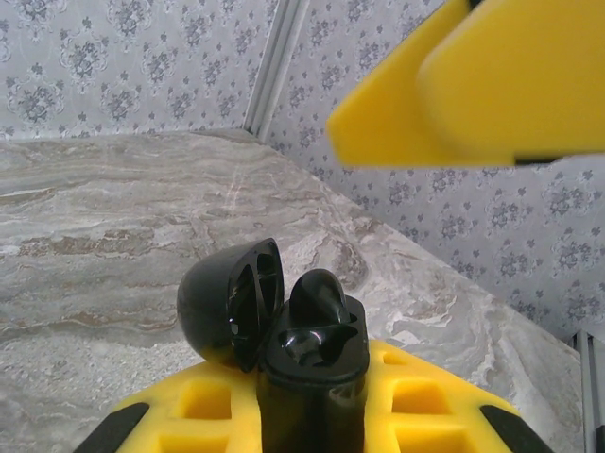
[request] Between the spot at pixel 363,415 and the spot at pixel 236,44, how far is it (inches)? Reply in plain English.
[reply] Roughly 29.6 in in a straight line.
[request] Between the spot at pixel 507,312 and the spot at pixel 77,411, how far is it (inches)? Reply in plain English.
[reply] Roughly 21.4 in in a straight line.
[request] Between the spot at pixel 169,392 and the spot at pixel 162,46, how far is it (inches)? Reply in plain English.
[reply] Roughly 25.2 in in a straight line.
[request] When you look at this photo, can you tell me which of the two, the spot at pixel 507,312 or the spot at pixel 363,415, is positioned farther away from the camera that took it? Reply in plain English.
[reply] The spot at pixel 507,312, it's more distant.
